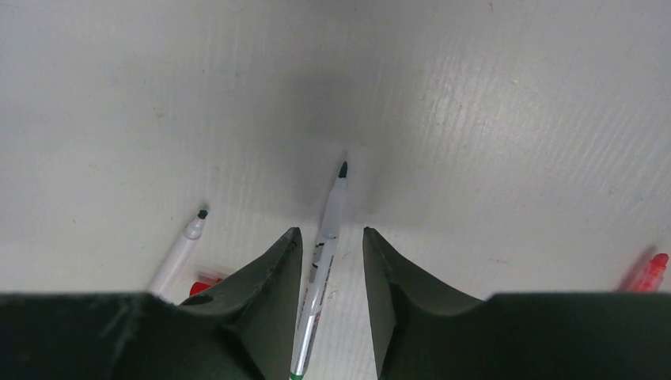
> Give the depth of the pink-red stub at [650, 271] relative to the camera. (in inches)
5.9 in
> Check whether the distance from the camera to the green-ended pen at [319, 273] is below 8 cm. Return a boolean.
false
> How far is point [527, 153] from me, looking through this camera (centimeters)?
14.1 cm
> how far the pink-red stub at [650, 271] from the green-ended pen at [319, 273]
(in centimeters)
15.1 cm
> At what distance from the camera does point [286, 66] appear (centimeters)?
13.6 cm
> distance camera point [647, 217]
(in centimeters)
14.6 cm
